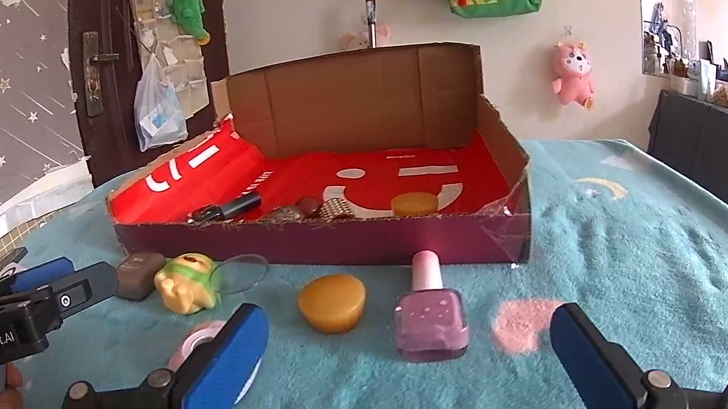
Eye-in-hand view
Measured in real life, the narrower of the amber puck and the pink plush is the amber puck.
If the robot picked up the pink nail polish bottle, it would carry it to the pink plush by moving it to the right in the frame.
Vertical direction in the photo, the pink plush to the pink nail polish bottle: down.
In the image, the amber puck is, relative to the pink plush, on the left.
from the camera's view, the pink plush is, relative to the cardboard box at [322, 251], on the right.
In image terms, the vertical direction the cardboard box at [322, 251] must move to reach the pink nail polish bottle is down.
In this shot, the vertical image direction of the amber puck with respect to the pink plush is down.
